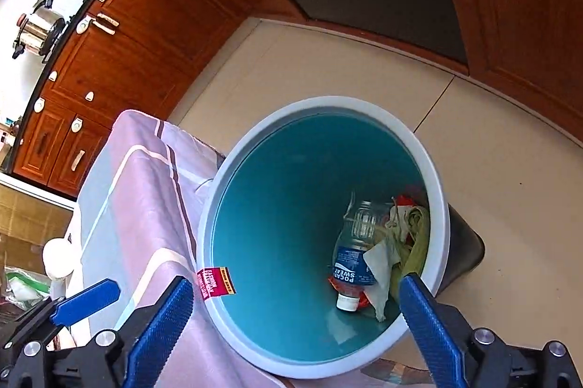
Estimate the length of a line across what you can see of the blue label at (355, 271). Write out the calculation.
Actual size ≈ 4.8 cm
Opposite edges: (353, 284), (360, 249)
Size in pixels = √((360 − 353)² + (284 − 249)²) = 36 px
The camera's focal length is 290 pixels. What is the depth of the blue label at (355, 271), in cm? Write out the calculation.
Depth = focal length × actual size / size in pixels = 290 × 4.8 / 36 = 38.7 cm
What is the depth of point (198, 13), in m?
1.038
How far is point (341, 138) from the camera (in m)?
0.270
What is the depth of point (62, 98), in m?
0.890
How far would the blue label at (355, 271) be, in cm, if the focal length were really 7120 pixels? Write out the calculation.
Depth = focal length × actual size / size in pixels = 7120 × 4.8 / 36 = 949.3 cm
